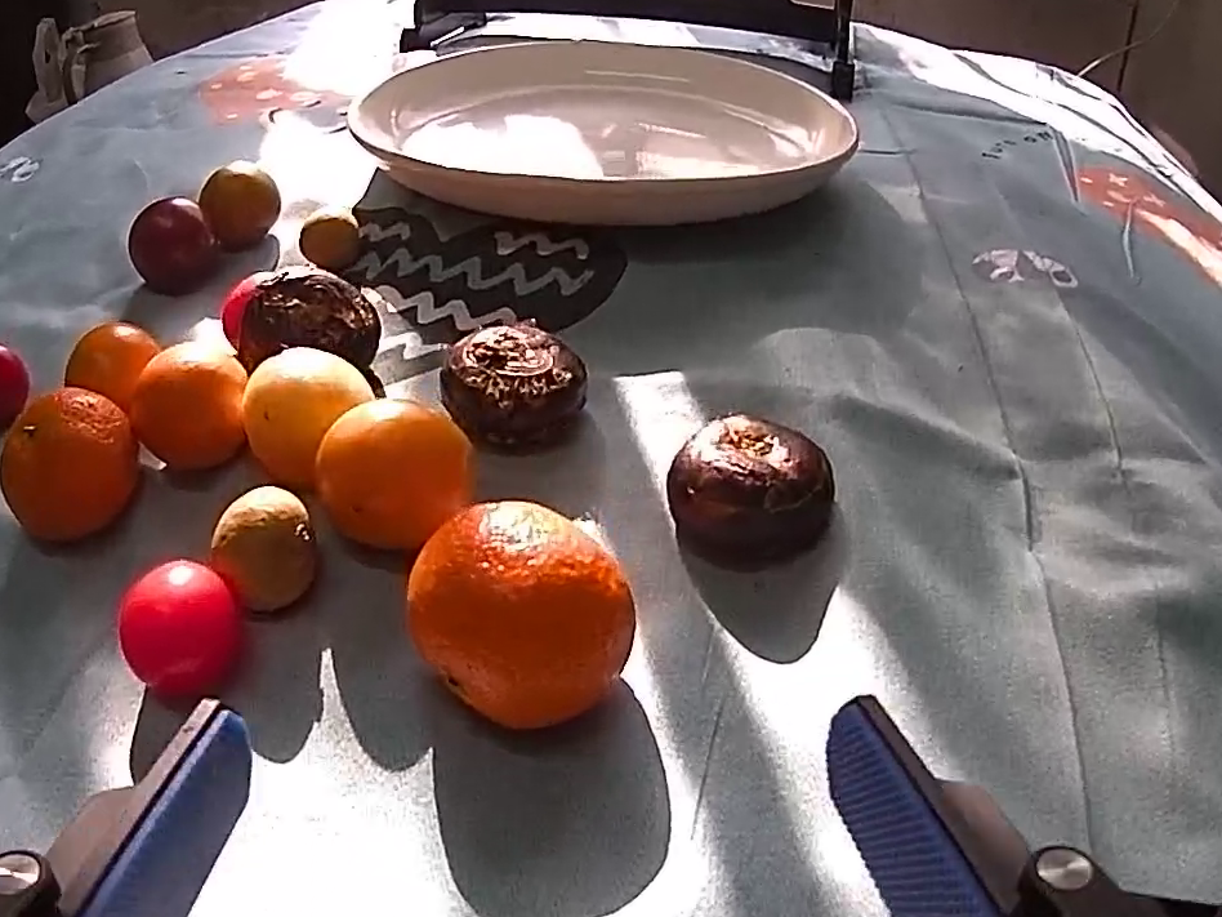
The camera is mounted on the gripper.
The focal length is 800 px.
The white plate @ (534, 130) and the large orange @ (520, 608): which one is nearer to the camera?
the large orange
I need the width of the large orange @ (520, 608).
about 4.4 centimetres
